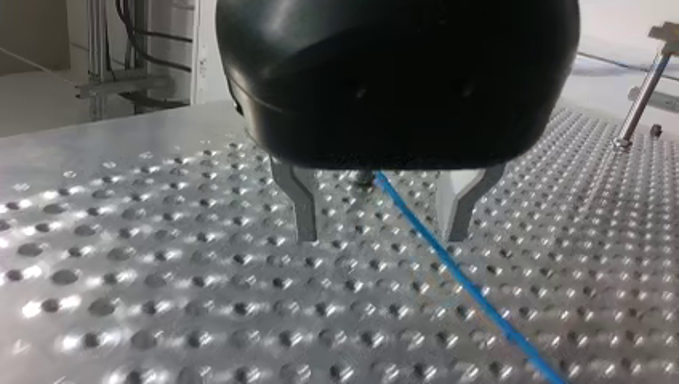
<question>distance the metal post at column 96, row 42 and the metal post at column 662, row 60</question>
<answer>70.9 inches</answer>
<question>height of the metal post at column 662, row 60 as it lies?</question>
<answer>3.5 inches</answer>
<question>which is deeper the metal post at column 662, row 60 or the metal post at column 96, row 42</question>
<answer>The metal post at column 96, row 42</answer>
